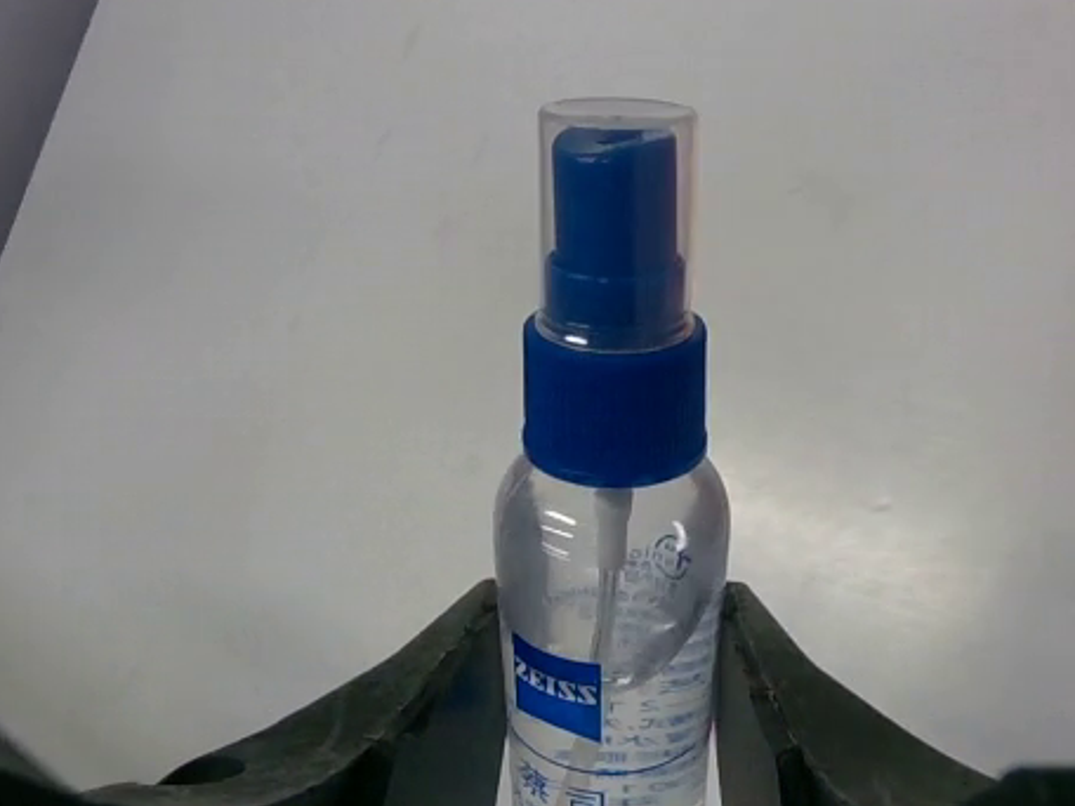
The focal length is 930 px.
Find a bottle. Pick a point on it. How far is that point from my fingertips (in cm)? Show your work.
Where the fingertips would meet: at (611, 605), depth ≈ 14.9 cm
Bottle: at (614, 498), depth ≈ 11.4 cm
Ahead = object depth - fingertip depth = 11.4 - 14.9 = -3.5 cm
Right of the fingertips ≈ 0.2 cm
Down from the fingertips ≈ -1.8 cm
Total distance = √(ahead² + right² + down²) = √((-3.5)² + 0.2² + (-1.8)²) = 3.9 cm
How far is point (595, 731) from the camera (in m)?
0.128
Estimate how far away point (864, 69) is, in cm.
35.9
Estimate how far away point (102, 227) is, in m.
0.562
